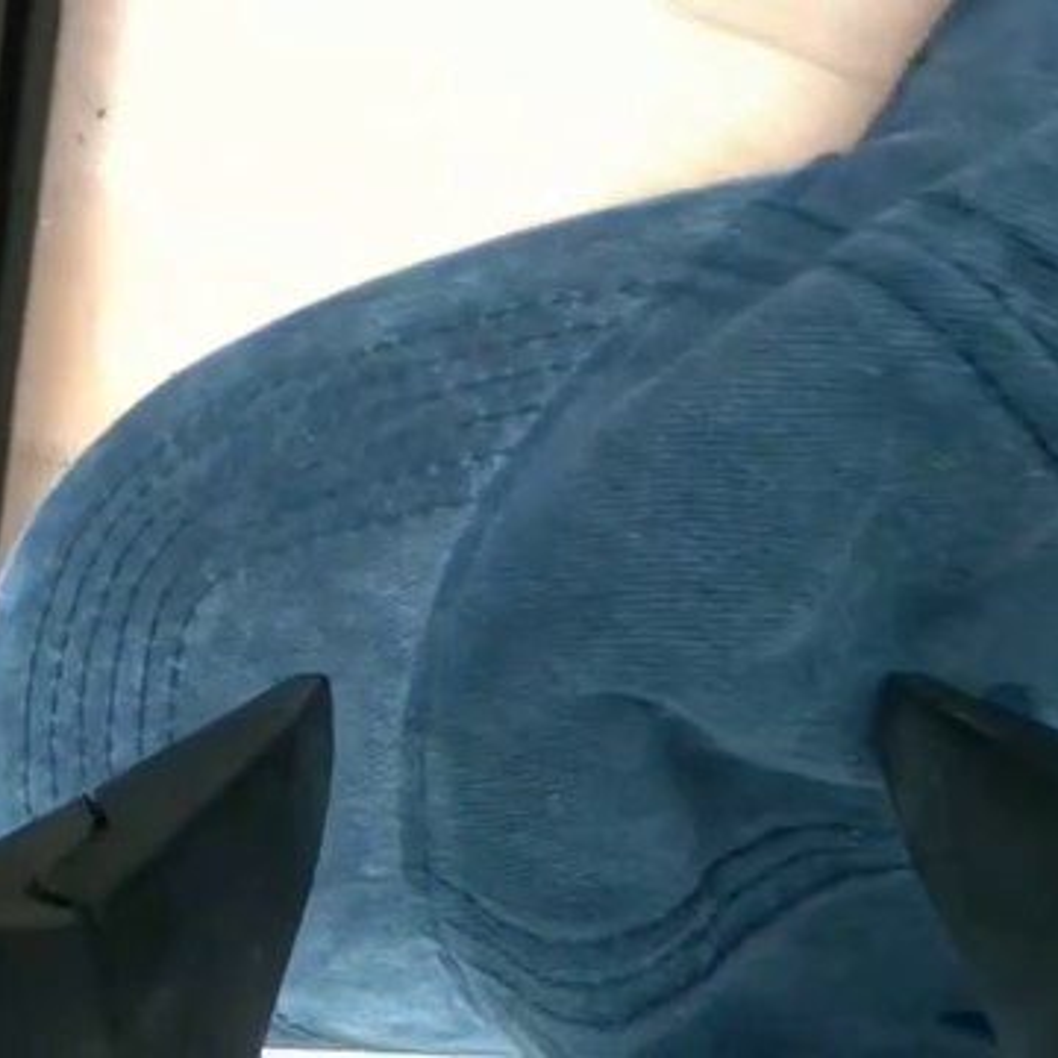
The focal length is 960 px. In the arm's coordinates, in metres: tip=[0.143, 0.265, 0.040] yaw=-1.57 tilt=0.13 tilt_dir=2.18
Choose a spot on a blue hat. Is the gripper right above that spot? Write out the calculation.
Blue hat: at (800, 559)
Spot straight below the gripper: (601, 689)
Gap right in the picture ≈ 0.021 m
Gap up in the picture ≈ 0.017 m
Picture right, in the arm's axes = (cos(yaw), sin(yaw)) = (cos(-1.57), sin(-1.57)) = (0.001, -1.000)
Picture up, in the arm's axes = (-sin(yaw), cos(yaw)) = (1.000, 0.001)
Move = gap right * picture right + gap up * picture up = 0.021 * (0.001, -1.000) + 0.017 * (1.000, 0.001) = (0.017, -0.021) m
Goal = tip + move = (0.143, 0.265) + (0.017, -0.021) = (0.160, 0.244) m
Length of the move = sqrt(0.017^2 + (-0.021)^2) = 0.027 m
Lined up (within 0.02 m)? 0.027 >= 0.02, so no
